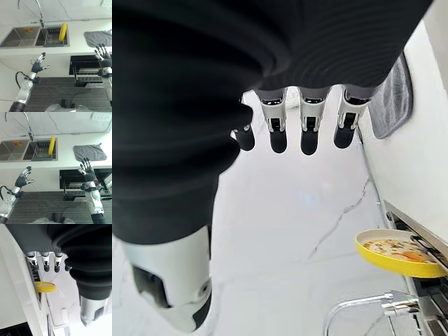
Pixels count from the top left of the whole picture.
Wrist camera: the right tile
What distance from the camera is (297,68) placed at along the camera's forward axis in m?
0.084

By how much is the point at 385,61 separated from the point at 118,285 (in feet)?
3.654

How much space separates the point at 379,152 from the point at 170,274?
605 mm

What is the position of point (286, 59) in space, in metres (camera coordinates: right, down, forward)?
(0.002, -0.036, 0.076)

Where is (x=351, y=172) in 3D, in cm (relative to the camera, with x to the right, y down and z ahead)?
(25.1, 1.7, 76.3)

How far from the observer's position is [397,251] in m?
0.419

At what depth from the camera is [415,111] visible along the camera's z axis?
0.303m

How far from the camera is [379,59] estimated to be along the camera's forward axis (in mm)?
84

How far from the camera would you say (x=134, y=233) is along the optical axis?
6.3 cm

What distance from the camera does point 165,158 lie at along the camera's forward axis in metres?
0.055

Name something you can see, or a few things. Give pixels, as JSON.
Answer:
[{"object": "plate", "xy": [401, 254]}]

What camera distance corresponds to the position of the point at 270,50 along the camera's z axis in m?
0.066

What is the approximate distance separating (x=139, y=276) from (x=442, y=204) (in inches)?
13.65

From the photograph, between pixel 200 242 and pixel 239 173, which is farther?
pixel 239 173

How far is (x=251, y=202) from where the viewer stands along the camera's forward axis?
858mm

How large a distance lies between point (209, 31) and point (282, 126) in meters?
0.141

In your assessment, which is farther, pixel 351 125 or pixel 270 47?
pixel 351 125

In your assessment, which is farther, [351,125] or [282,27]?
[351,125]
